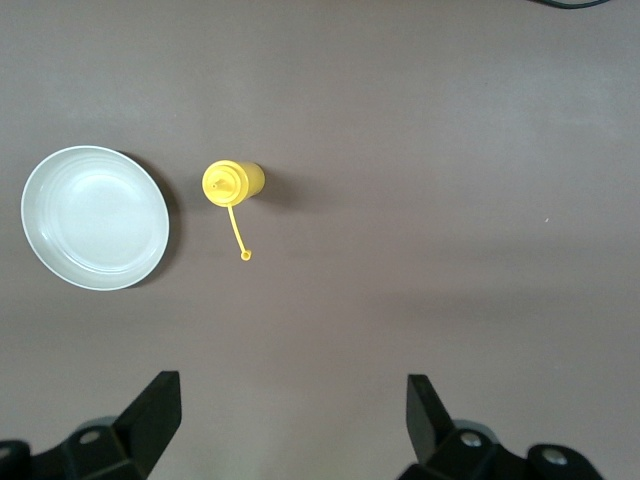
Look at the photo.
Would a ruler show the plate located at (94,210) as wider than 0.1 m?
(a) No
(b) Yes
(b) Yes
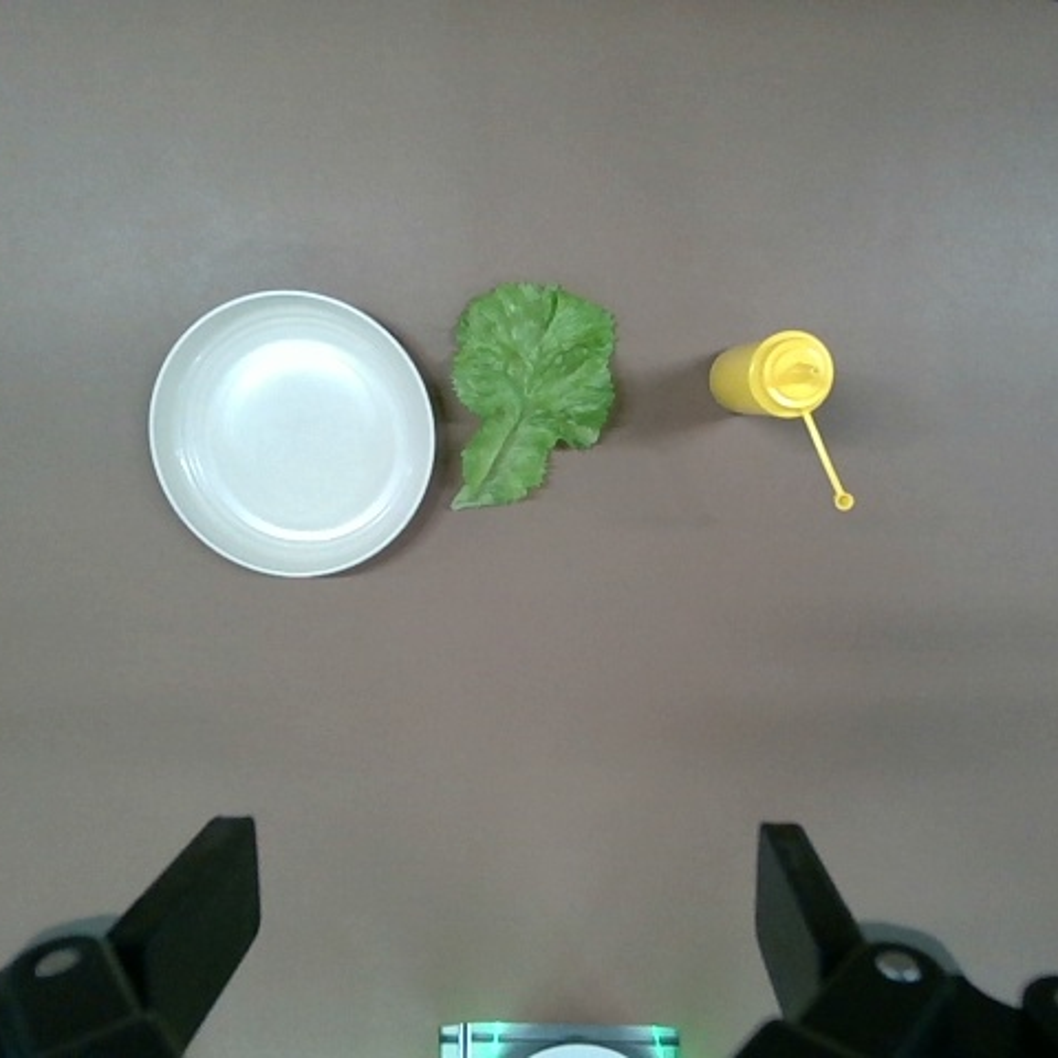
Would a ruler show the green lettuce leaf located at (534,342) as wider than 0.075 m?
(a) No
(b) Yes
(b) Yes
